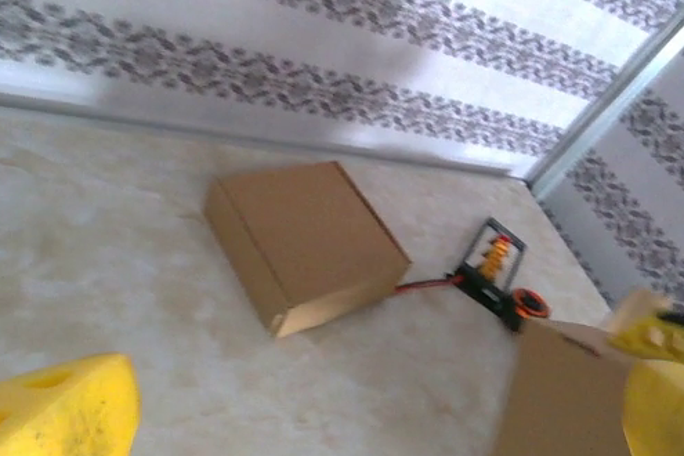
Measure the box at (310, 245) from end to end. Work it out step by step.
Actual span ≈ 16.1 cm
Edge pixels: (270, 170), (346, 311)
Span in pixels = sqrt((346 - 270)^2 + (311 - 170)^2) = 160 px
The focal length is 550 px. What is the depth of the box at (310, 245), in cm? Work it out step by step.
Depth = focal length * actual span / span in pixels = 550 * 16.1 / 160 = 55.3 cm
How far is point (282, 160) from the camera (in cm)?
65.6
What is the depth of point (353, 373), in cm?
50.2
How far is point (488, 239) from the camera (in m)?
0.739
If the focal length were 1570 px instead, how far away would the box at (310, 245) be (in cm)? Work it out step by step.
Depth = focal length * actual span / span in pixels = 1570 * 16.1 / 160 = 158.0 cm
